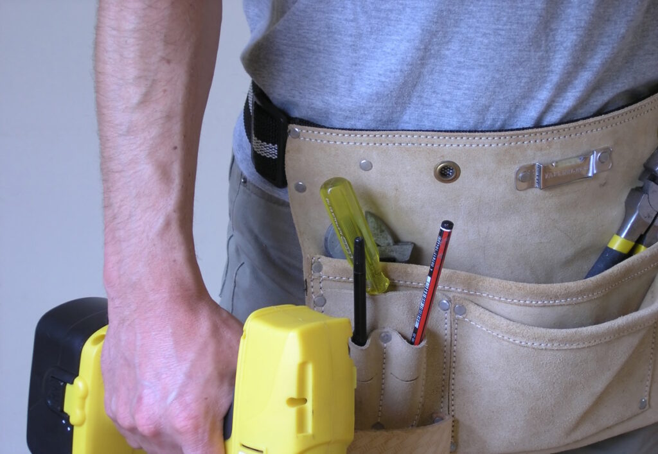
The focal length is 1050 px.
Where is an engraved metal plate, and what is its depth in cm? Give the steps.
Location: (564, 169)
Endpoints: (516, 182), (612, 158)
Size in pixels = sqrt((612 - 516)^2 + (182 - 158)^2) = 99 px
True size ≈ 7.3 cm
Depth = focal length * true size / size in pixels = 1050 * 7.3 / 99 = 77.4 cm
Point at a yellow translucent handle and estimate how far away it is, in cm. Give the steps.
Location: (353, 228)
Endpoints: (330, 178), (382, 293)
Size in pixels = sqrt((382 - 330)^2 + (293 - 178)^2) = 126 px
True size ≈ 9.2 cm
Depth = focal length * true size / size in pixels = 1050 * 9.2 / 126 = 76.7 cm
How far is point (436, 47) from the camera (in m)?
0.757
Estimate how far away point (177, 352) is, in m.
0.715
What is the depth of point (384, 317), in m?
0.785
